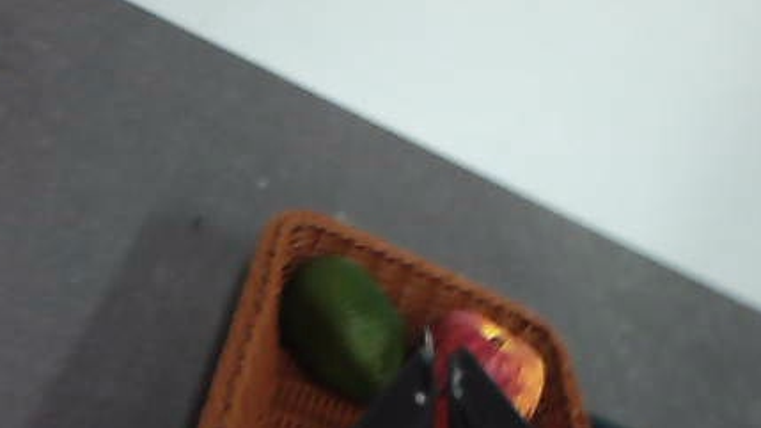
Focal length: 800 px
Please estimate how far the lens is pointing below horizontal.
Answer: 28 degrees.
